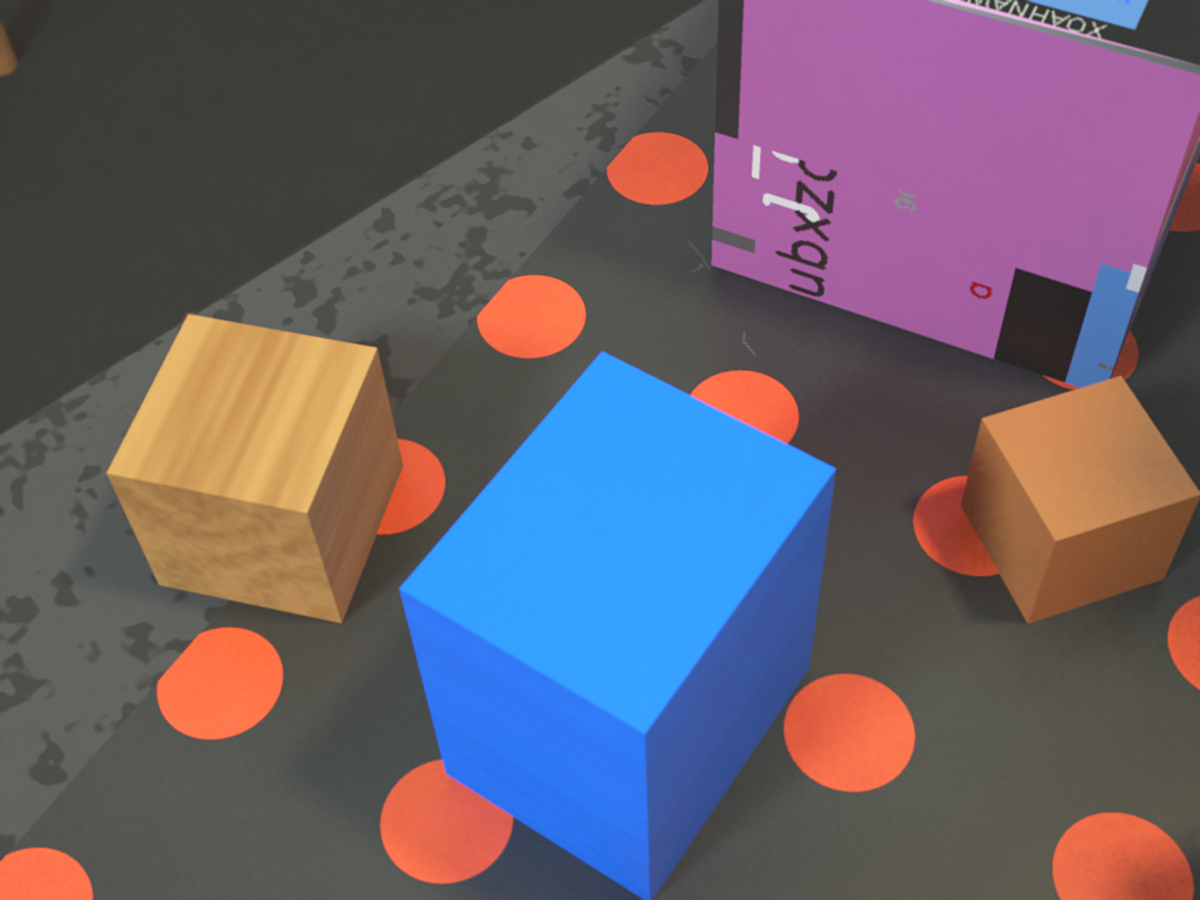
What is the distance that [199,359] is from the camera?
0.258 metres

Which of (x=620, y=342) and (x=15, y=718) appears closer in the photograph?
(x=15, y=718)

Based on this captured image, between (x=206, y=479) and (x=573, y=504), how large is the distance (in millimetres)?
62

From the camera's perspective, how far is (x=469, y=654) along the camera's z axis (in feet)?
0.687

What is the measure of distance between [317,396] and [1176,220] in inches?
6.35

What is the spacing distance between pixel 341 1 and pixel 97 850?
4.841 feet

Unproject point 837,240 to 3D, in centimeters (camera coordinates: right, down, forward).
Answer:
(4.0, -3.5, 28.6)

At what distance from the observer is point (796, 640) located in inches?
9.51

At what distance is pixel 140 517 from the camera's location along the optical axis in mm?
254

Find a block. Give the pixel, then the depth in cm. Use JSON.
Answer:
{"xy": [622, 618], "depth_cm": 20.4}

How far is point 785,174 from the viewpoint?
0.917 feet

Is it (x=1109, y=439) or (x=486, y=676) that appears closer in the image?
(x=486, y=676)

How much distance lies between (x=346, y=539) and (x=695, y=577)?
0.241 feet

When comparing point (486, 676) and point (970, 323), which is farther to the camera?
point (970, 323)

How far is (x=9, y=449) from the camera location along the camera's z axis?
28.8 cm

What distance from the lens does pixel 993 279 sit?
0.906 ft

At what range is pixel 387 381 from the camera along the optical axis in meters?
0.294

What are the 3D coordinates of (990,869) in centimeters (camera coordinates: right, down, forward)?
(5.5, 5.9, 23.8)
